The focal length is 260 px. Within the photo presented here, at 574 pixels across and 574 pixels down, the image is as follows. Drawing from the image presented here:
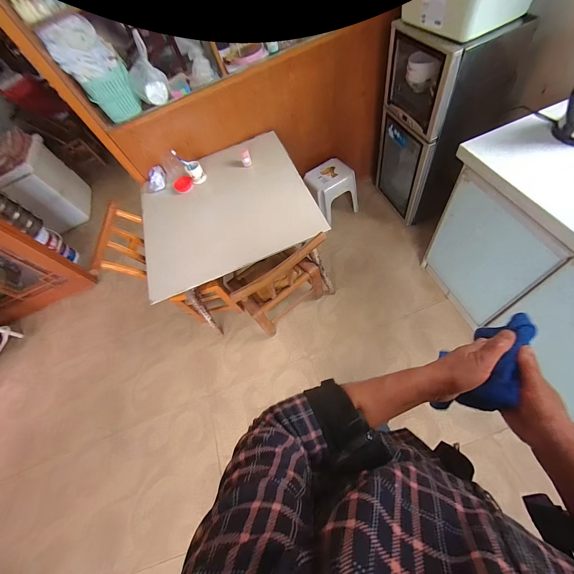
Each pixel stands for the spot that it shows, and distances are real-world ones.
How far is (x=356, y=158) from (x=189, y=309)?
1385mm

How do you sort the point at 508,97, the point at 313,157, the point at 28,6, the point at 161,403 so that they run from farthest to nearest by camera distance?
the point at 313,157 > the point at 161,403 > the point at 508,97 > the point at 28,6

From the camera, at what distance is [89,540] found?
118.4 cm

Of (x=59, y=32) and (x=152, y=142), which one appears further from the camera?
(x=152, y=142)

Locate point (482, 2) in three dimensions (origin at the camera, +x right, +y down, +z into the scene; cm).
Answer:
(58.2, -85.0, 77.1)

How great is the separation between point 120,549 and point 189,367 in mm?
797

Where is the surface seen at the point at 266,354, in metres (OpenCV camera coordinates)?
(-0.113, 0.374, 1.428)

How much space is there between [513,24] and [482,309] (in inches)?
39.47

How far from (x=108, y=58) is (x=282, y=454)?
1.458 m

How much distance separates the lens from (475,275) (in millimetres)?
1080

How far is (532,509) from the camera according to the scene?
323 millimetres

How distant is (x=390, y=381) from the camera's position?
0.345 meters

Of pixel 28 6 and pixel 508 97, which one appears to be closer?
pixel 28 6

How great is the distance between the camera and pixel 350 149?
1.602 metres

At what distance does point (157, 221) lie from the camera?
3.944 ft

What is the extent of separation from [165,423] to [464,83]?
2137 mm

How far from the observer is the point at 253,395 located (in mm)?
1332

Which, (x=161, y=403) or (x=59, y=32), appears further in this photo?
(x=161, y=403)

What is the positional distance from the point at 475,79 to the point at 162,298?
157.9 cm

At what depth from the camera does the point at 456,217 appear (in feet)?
3.413

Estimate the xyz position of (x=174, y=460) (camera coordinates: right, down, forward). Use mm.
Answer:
(-562, 861, 1286)

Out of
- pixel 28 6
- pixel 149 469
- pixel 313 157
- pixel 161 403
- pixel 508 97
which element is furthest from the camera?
pixel 313 157

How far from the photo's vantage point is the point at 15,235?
57.30 inches
